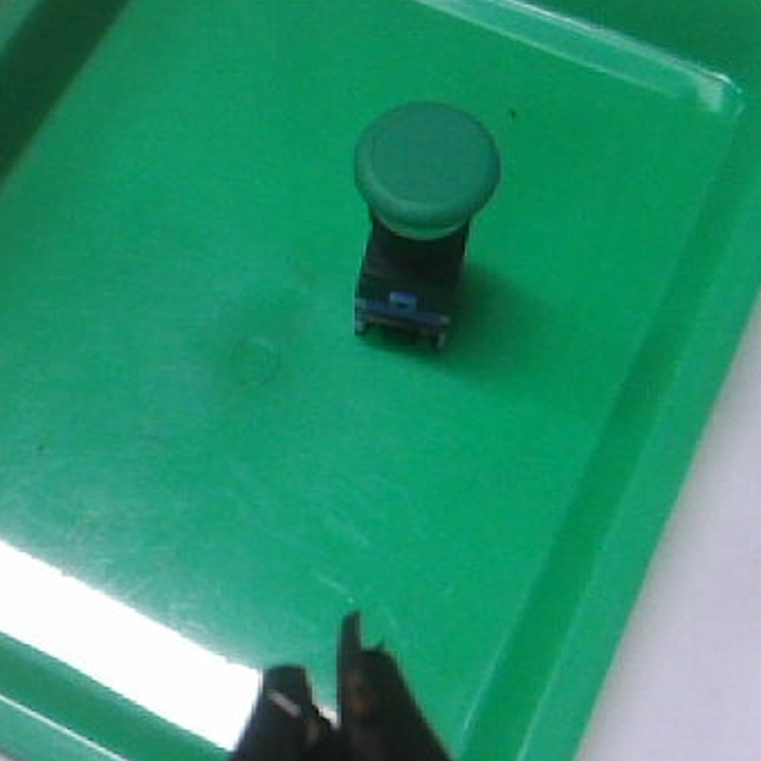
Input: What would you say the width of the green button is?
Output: Approx. 3.8 cm.
